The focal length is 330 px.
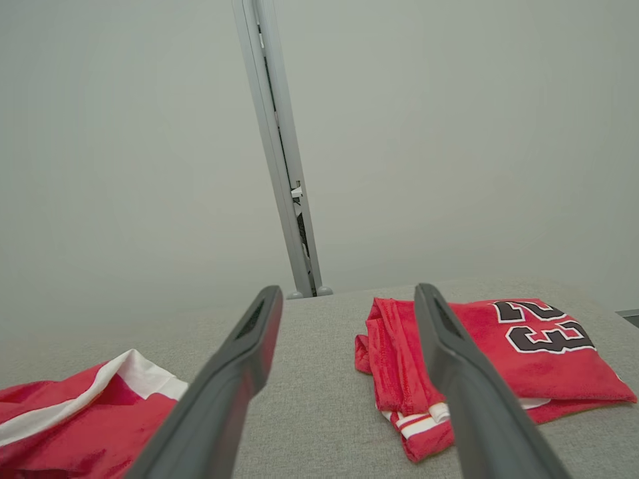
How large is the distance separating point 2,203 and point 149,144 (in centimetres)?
37.7

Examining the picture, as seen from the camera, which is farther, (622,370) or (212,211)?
(212,211)

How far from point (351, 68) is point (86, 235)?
27.10 inches

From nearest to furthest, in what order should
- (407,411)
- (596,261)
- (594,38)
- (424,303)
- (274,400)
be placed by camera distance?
(424,303), (407,411), (274,400), (594,38), (596,261)

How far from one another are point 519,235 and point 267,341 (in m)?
0.82

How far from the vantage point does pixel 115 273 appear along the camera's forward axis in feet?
2.67

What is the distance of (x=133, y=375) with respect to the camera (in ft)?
1.05

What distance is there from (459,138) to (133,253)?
77.6cm

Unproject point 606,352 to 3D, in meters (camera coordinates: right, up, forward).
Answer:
(0.289, -0.113, 0.297)

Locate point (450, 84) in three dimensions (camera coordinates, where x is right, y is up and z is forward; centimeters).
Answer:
(26.2, 31.0, 65.9)

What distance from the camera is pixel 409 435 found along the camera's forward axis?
0.22 m

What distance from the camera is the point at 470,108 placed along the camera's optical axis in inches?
26.35

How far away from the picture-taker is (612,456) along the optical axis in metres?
0.19

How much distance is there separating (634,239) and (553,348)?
72.7 cm

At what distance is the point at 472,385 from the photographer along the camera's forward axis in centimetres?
6.6

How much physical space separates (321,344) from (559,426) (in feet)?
0.77

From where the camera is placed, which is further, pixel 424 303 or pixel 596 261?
pixel 596 261

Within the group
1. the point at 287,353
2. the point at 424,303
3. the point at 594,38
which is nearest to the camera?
the point at 424,303

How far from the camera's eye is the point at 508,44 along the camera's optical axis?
629 mm

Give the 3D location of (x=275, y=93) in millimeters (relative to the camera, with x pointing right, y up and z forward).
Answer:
(-87, 290, 686)

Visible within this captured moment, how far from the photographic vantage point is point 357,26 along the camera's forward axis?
2.093 ft

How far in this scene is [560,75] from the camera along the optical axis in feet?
2.09

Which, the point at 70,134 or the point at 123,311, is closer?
the point at 70,134
